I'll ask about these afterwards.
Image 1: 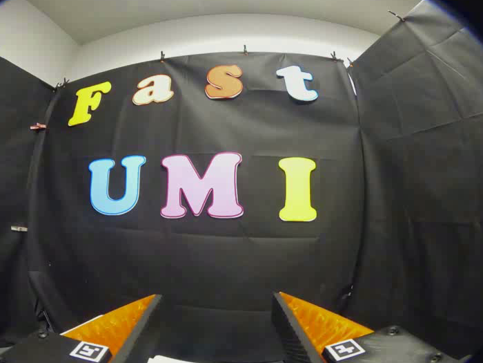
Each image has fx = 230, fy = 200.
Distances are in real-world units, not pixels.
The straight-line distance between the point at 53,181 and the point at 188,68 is 105.5 centimeters.
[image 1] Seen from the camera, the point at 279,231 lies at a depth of 86.3 centimeters.
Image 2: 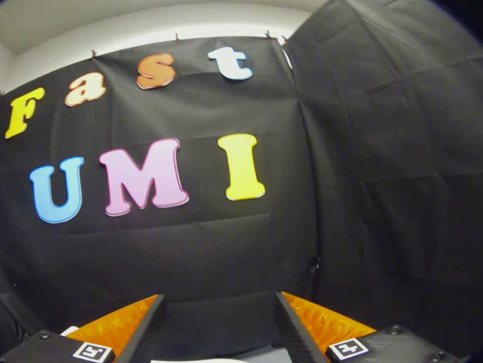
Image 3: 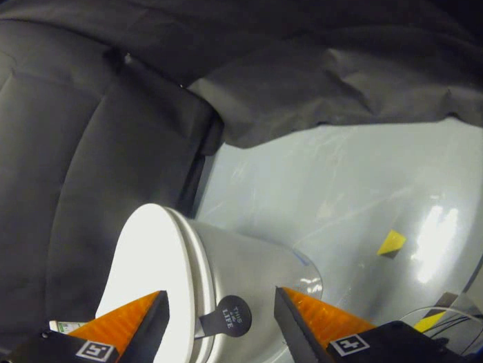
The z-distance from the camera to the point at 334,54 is 44.8 centimeters.
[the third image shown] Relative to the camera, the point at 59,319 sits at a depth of 51.3 centimeters.
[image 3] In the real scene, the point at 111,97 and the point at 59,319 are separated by 99.3 centimeters, point to point.
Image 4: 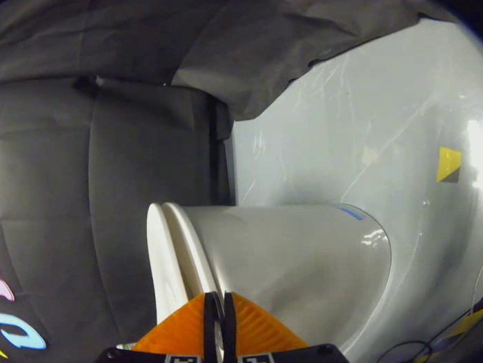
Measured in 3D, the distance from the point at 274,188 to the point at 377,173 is 30.1 centimeters.
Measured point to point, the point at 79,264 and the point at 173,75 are 77.6 centimeters apart.
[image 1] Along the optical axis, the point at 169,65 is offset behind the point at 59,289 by 35.1 centimeters.
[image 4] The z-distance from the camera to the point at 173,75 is 65.4 centimeters.
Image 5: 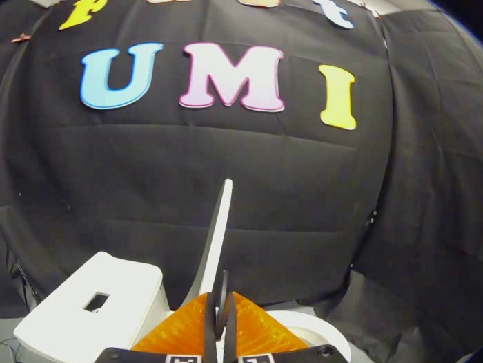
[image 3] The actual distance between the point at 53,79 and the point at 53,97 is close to 6.8 centimeters.
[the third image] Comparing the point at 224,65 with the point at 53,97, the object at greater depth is the point at 224,65.
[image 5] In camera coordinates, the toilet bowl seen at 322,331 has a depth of 40.6 centimeters.
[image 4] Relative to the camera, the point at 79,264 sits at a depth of 54.2 centimeters.
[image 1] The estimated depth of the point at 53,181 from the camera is 95.3 centimeters.
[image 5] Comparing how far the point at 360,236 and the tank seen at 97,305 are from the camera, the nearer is the tank seen at 97,305.
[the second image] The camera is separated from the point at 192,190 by 84.5 centimeters.
